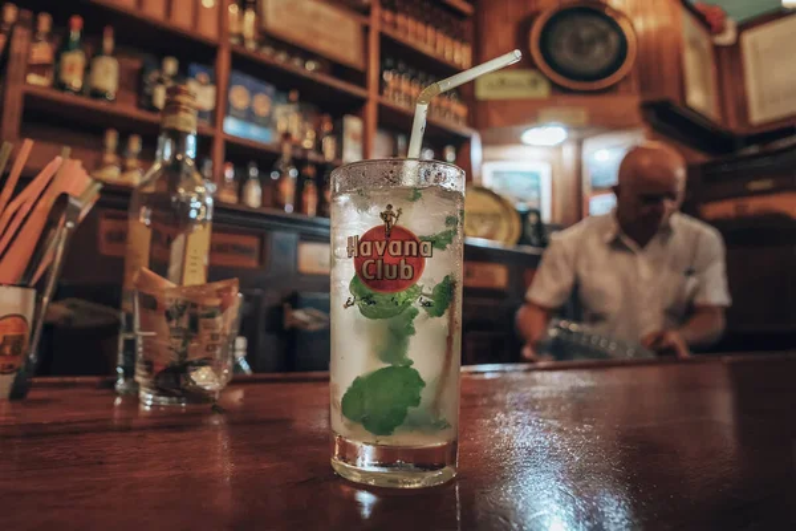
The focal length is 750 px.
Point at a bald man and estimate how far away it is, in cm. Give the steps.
Location: (637, 264)
Edge pixels: (526, 357), (695, 219)
Apparent span = √((695 − 526)² + (357 − 219)²) = 218 px
Actual span ≈ 46.4 cm
Distance from the camera = focal length × actual span ÷ apparent span = 750 × 46.4 ÷ 218 = 159.6 cm
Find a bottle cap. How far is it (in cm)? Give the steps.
Location: (179, 109)
Edge pixels: (179, 85), (181, 130)
Apparent span = √((181 − 179)² + (130 − 85)²) = 45 px
Actual span ≈ 4.0 cm
Distance from the camera = focal length × actual span ÷ apparent span = 750 × 4.0 ÷ 45 = 66.7 cm
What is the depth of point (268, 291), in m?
1.44
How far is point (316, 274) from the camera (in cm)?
152.8
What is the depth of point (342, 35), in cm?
192.0
